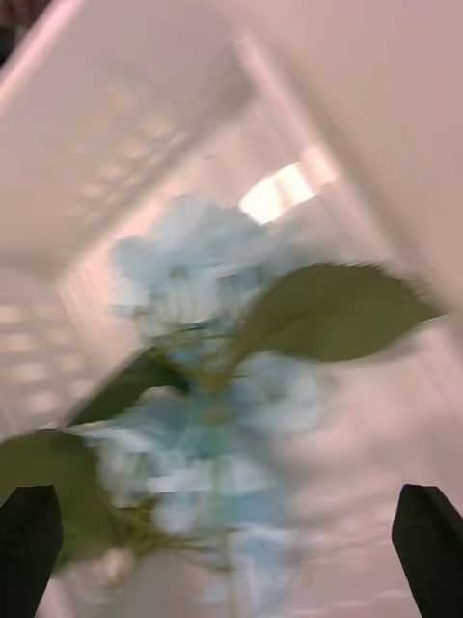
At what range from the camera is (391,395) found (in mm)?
244

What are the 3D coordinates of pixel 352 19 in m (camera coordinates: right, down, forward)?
(0.082, -0.192, 0.248)

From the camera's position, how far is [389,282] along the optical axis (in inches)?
8.27

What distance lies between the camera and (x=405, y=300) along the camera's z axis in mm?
207

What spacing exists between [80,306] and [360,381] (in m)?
0.246

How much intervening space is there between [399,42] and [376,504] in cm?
30.0

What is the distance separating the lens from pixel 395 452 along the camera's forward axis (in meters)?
0.244

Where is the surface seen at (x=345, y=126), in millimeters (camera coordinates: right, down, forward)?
(78, -122, 252)

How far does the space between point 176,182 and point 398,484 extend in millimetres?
269

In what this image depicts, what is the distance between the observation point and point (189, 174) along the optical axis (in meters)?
0.295

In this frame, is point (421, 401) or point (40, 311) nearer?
point (421, 401)

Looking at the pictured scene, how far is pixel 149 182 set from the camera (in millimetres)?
310

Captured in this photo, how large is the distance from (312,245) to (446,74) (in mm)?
129

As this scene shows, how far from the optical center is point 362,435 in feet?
0.827

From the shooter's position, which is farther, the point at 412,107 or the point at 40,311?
the point at 40,311

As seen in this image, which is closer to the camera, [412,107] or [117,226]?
[412,107]

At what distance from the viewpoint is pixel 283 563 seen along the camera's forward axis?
268 mm
